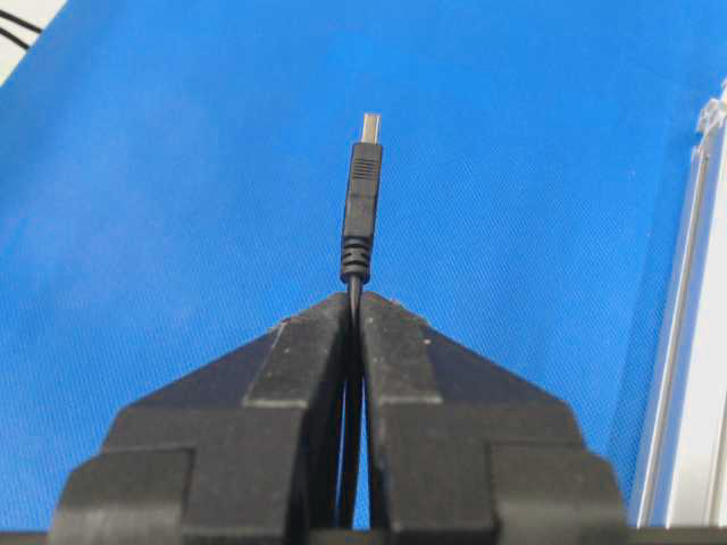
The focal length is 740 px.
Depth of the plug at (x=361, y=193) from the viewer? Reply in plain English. 6.4 inches from the camera.
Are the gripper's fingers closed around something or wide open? The fingers are closed together around the black cable.
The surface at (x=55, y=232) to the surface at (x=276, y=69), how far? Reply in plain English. I get 4.2 inches.
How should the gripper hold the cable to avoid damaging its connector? Grip it gently by the cable or the black plastic housing, without bending or squeezing the exposed metal tip.
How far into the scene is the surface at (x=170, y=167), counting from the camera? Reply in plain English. 10.7 inches.
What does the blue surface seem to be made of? It seems to be made of woven fabric.
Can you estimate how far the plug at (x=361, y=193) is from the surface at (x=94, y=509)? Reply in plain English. The distance is about 4.3 inches.
